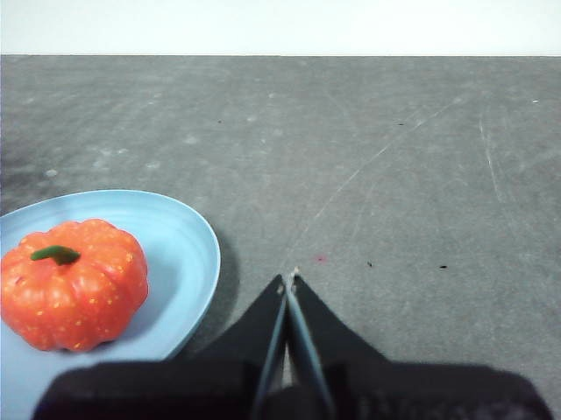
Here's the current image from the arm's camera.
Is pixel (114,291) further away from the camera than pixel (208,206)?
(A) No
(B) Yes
(A)
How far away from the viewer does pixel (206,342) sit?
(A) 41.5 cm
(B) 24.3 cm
(B)
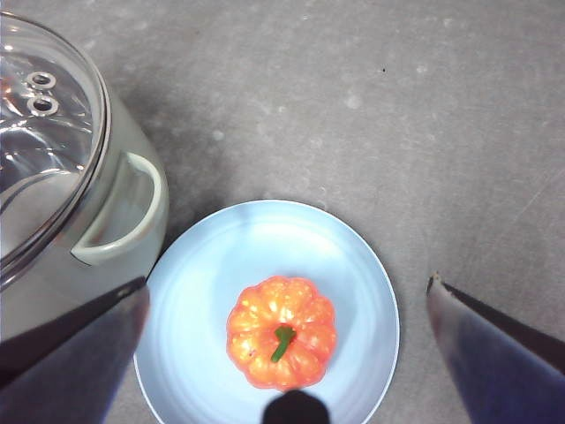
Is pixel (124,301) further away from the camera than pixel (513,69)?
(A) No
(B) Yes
(A)
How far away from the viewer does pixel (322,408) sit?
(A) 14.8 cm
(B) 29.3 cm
(B)
